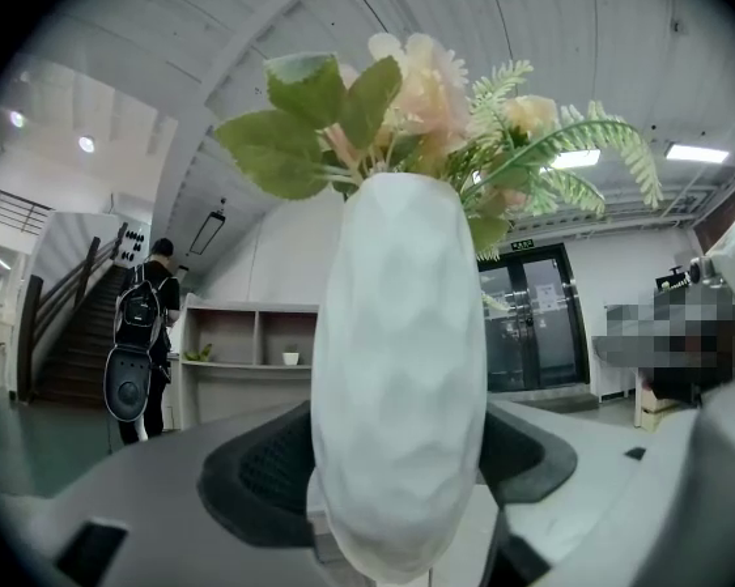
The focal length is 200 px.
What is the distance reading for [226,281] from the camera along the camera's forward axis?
2726 millimetres

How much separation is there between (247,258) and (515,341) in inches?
164.86

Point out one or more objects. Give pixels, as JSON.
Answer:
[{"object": "vase", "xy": [394, 368]}]

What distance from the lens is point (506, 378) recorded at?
103.24 inches

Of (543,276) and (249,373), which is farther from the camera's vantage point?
(543,276)

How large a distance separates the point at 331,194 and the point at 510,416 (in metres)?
1.86

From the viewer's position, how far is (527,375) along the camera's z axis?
2421 millimetres

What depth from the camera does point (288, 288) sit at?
1.63 m

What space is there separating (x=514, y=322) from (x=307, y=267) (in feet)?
10.58

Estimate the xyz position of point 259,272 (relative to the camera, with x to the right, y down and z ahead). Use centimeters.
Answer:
(-117.7, -23.6, 206.0)

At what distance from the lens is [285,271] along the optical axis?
1727 mm

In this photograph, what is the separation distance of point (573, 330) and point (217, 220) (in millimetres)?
5134

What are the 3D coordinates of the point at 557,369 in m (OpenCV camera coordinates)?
(2.983, 1.174, 2.153)

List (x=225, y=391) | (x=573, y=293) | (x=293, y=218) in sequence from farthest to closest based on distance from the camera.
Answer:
1. (x=573, y=293)
2. (x=293, y=218)
3. (x=225, y=391)

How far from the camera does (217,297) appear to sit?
287.1 cm

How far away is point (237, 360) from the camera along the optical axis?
74.5cm

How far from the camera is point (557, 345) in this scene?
224.4cm

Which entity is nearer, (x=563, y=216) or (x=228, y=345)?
(x=228, y=345)
